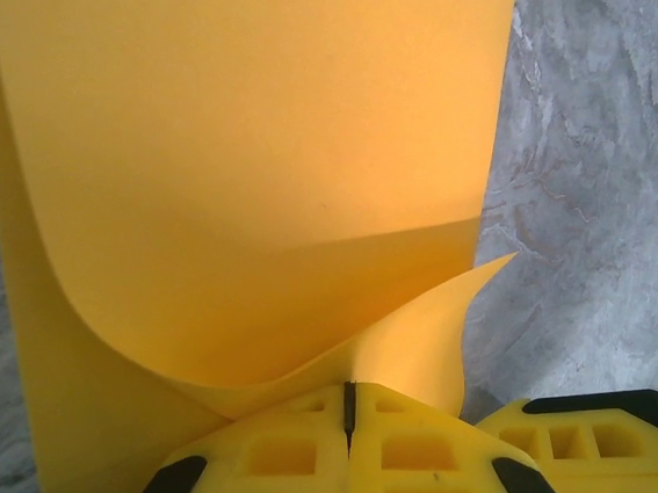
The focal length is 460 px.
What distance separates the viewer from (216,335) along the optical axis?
2.79 inches

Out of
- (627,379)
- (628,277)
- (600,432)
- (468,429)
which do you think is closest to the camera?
(468,429)

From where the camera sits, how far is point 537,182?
130 millimetres

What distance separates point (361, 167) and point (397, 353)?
46 millimetres

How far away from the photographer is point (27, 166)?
4.8cm

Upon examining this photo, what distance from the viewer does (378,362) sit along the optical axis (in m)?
0.100

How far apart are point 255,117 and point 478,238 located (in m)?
0.073

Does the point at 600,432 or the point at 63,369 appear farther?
the point at 600,432

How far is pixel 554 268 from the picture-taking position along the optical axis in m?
0.158

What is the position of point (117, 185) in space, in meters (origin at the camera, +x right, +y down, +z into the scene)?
(-0.025, -0.007, 0.055)

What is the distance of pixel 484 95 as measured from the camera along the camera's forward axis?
100 millimetres

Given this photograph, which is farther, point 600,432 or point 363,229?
point 600,432

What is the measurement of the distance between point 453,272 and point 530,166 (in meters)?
0.040

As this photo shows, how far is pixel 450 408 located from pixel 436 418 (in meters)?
0.062

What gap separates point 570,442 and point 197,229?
11.6 cm

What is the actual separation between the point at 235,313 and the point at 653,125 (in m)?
0.210

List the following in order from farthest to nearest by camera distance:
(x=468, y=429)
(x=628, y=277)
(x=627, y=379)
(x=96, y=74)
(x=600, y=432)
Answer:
(x=627, y=379), (x=628, y=277), (x=600, y=432), (x=468, y=429), (x=96, y=74)

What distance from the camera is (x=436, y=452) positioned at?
0.071 metres

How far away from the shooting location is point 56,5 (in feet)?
0.148

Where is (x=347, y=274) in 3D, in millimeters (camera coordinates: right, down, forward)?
(4, 5, 86)

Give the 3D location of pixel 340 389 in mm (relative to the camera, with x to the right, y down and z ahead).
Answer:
(2, 27, 87)

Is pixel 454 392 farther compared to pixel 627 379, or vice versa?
pixel 627 379

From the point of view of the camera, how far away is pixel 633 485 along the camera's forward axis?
102mm
